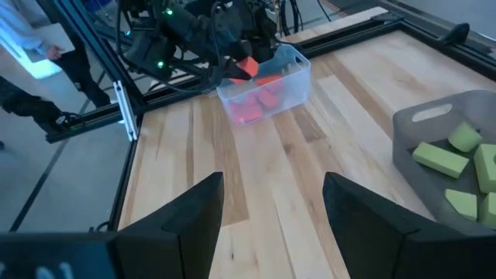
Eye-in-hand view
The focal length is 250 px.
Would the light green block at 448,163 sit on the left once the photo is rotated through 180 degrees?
Yes
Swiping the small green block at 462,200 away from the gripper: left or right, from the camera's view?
Right
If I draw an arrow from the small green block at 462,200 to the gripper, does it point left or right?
Left
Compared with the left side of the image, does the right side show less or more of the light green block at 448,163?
More
